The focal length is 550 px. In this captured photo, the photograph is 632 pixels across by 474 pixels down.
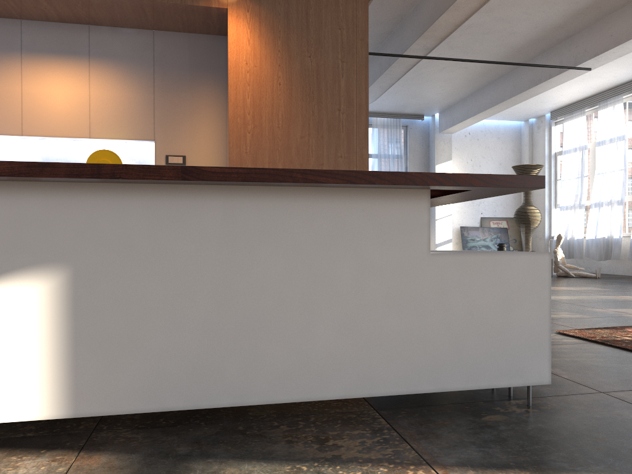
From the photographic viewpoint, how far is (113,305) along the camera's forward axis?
1890mm

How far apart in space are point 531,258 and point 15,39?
4.16m

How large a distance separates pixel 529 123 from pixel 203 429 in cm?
1427

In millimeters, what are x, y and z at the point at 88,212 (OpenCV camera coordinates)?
(-858, -124, 1870)

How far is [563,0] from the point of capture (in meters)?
7.37

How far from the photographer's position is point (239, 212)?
78.1 inches

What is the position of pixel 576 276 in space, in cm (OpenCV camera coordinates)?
(489, 56, 1129)

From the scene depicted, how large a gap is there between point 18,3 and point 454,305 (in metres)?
3.84

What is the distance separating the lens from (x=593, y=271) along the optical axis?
40.9ft

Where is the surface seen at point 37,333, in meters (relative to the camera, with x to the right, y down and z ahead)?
(-1.01, 0.28, 1.84)

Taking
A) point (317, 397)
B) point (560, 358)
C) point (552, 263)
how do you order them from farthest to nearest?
point (552, 263)
point (560, 358)
point (317, 397)

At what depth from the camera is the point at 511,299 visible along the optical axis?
2.24 meters

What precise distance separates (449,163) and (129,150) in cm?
1056

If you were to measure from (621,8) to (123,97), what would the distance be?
688cm

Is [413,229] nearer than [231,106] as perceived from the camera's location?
Yes

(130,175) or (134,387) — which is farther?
(134,387)

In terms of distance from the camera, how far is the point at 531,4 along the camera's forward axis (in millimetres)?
7487

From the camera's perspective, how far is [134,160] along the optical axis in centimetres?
463

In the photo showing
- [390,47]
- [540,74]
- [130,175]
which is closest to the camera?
[130,175]

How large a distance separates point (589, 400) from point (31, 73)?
14.5 ft

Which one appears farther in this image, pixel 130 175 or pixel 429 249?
pixel 429 249

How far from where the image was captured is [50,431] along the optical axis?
2.04m

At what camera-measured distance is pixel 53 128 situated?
427cm
